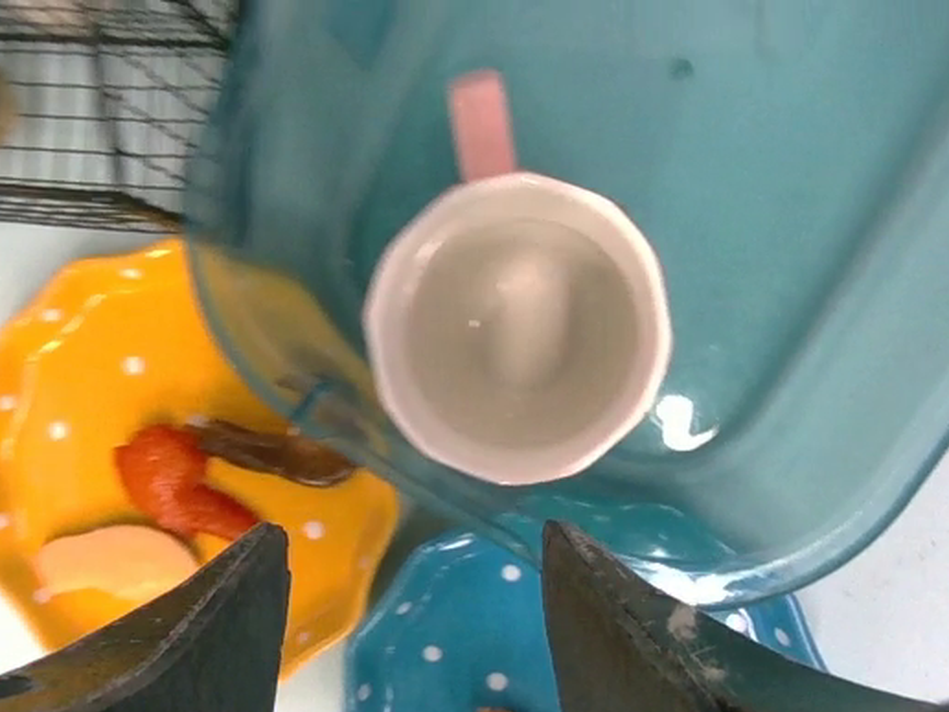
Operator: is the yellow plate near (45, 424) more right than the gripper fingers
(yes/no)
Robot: no
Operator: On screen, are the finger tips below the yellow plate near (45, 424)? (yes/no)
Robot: yes
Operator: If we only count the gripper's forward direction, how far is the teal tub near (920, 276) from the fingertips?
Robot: 0.158 m
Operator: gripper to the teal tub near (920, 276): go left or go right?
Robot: right
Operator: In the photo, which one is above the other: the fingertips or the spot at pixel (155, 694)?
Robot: the fingertips
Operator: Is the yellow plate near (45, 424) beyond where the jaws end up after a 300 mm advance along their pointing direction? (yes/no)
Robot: no
